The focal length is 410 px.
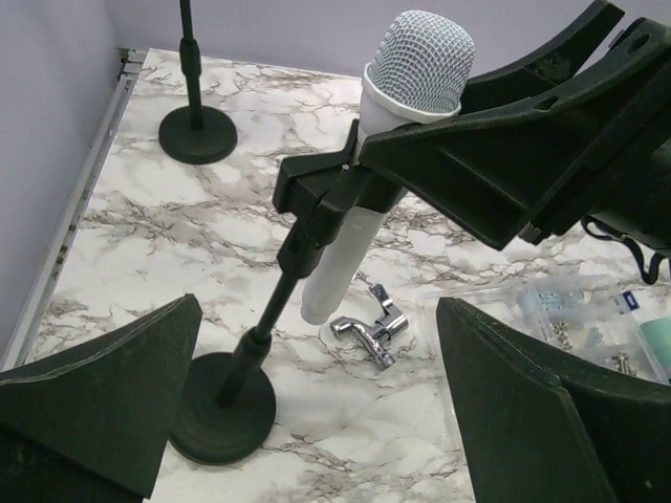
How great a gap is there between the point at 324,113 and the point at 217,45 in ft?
0.735

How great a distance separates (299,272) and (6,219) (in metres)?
0.382

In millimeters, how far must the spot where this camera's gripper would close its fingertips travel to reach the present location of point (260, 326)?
157

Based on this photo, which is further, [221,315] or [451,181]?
[221,315]

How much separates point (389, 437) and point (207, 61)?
651mm

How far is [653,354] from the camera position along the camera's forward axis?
1.734 ft

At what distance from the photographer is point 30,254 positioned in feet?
1.547

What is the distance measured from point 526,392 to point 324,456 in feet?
1.255

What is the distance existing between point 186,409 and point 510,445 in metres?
0.371

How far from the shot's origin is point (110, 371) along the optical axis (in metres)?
0.090

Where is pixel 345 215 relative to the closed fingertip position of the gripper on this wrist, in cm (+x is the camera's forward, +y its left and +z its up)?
(3.4, -1.0, 3.7)

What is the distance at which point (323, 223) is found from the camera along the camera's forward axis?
0.184 meters

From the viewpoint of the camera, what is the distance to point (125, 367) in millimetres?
97

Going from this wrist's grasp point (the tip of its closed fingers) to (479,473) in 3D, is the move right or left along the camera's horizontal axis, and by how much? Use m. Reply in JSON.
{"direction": "right", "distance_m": 0.044}

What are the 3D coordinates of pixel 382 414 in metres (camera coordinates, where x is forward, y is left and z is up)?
(0.449, -0.048, -0.173)

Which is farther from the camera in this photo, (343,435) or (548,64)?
(343,435)

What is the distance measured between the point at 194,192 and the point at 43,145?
0.585 ft

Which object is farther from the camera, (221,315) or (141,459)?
(221,315)

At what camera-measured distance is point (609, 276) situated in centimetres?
60.4

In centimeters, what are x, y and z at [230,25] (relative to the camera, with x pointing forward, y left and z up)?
(67.3, 17.9, 38.2)

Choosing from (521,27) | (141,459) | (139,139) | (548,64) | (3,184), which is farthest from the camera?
(521,27)

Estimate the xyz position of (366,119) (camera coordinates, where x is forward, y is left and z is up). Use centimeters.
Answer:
(19.3, -1.3, 6.4)

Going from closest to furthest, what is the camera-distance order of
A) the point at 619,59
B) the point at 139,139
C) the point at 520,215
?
the point at 619,59 < the point at 520,215 < the point at 139,139

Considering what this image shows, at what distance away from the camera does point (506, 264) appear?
586 millimetres

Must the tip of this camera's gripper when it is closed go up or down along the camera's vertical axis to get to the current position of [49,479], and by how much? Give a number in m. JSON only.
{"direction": "down", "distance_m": 0.021}

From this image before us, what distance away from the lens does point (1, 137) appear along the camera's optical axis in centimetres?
41.4

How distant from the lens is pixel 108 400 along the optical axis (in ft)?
0.294
